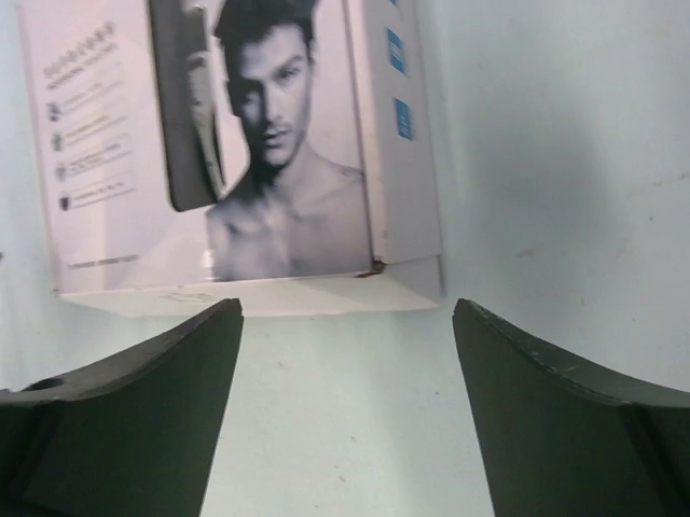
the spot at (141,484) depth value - 8.0 cm
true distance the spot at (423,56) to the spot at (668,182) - 12.1 cm
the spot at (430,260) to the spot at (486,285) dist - 2.9 cm
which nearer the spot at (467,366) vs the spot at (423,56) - The spot at (467,366)
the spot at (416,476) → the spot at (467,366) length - 13.3 cm
